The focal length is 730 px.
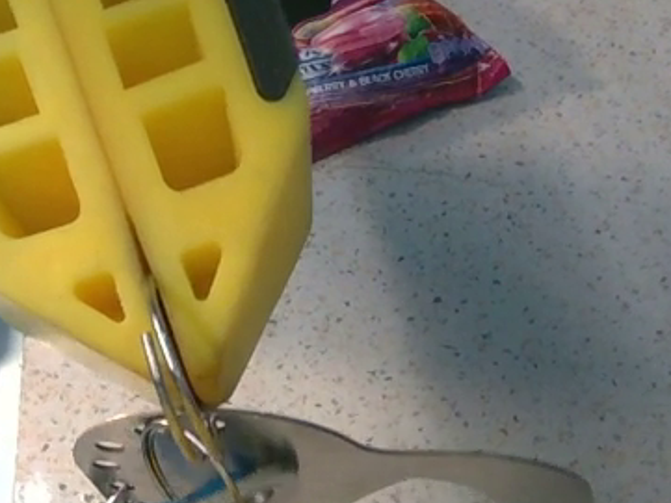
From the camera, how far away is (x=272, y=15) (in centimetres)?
8.8

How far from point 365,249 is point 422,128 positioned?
0.089 metres

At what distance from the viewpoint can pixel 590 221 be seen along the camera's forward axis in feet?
1.185

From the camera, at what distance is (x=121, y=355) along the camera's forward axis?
0.265ft

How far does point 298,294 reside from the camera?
13.28 inches

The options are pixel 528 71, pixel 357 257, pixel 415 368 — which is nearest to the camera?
pixel 415 368

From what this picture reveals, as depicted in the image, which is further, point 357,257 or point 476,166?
point 476,166

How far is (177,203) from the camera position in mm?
84

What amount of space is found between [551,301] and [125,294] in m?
0.278

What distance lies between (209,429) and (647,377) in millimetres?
260

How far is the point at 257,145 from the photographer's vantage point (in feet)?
0.282

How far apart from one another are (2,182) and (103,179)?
1.3cm

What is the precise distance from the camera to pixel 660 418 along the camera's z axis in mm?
298

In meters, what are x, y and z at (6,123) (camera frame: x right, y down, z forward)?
(-0.041, -0.016, 0.088)

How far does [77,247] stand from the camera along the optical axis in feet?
0.266

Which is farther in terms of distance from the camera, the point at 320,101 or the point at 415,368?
the point at 320,101

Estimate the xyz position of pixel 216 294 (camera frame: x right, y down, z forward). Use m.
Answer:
(-0.014, 0.005, 0.084)
